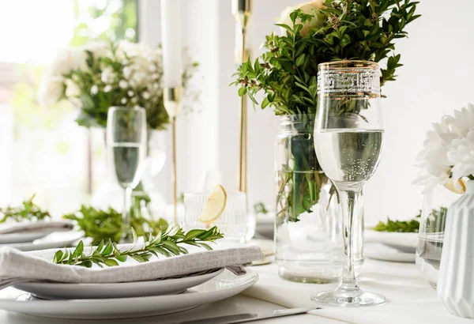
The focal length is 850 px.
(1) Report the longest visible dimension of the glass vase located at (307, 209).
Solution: Roughly 17.7 cm at its longest.
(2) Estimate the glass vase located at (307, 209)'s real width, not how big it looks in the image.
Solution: Maybe 9.0 cm.
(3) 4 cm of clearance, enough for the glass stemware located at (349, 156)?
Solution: no
